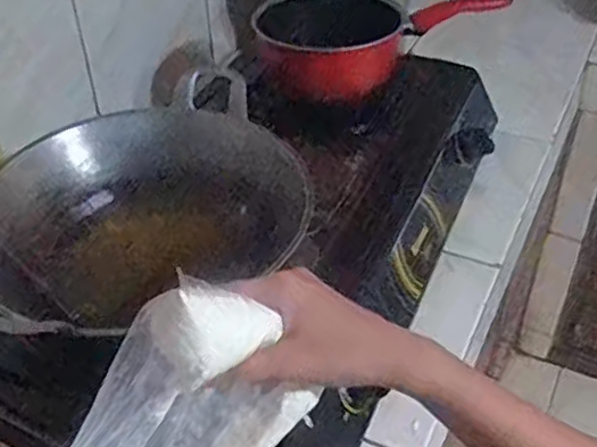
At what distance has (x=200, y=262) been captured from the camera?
70.5 centimetres

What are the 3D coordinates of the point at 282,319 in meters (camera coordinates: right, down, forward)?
(-0.009, 0.054, 0.413)

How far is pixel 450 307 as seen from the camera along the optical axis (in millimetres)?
895

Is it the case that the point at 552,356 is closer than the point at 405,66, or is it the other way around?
the point at 405,66

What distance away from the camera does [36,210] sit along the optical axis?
67.5cm

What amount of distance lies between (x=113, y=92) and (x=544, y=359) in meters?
1.17

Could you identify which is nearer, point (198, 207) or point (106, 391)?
point (106, 391)

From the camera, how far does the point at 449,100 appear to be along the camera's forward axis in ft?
3.09

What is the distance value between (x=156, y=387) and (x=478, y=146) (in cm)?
64.0

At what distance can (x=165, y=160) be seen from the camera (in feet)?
2.38

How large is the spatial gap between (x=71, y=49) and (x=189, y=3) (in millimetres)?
261

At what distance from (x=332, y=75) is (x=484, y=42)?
0.61 metres

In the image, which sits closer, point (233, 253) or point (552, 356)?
point (233, 253)

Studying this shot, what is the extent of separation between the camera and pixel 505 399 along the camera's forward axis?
40.8cm

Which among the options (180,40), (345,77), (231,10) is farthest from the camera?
(231,10)

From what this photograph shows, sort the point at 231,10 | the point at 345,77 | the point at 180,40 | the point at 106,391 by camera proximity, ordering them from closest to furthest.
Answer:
the point at 106,391 → the point at 345,77 → the point at 180,40 → the point at 231,10

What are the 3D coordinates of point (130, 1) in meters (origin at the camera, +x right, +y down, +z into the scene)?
(-0.232, -0.305, 1.014)

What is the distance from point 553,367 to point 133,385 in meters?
1.46

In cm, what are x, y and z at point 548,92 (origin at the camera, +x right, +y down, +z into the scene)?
(44.6, -23.3, 130.4)

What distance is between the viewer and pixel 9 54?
855mm

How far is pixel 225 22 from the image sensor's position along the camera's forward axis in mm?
1277

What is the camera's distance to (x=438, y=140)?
92.5 cm

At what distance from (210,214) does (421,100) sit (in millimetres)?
344
